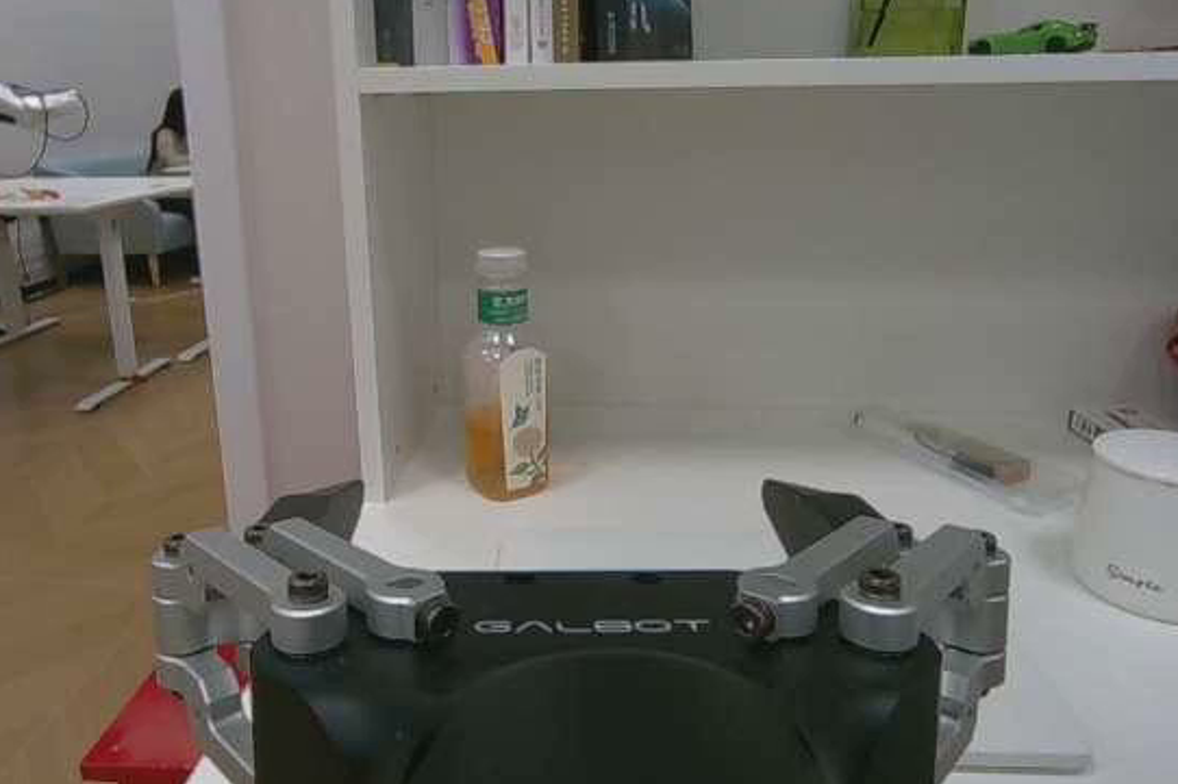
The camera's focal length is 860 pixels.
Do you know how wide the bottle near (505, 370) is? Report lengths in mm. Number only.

67

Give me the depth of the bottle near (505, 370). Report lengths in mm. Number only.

672

